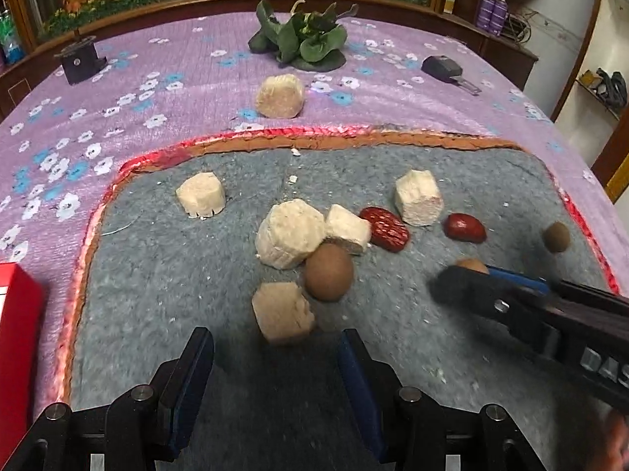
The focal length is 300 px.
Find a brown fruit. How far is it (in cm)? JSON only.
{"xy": [328, 271], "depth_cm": 13.1}
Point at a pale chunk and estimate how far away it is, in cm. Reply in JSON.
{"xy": [281, 310], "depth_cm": 12.3}
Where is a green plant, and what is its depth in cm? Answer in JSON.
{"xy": [303, 39], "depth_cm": 28.5}
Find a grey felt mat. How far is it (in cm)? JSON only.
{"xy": [160, 287], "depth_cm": 14.4}
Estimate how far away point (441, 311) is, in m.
0.138
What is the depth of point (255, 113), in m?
0.236
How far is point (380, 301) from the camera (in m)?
0.142
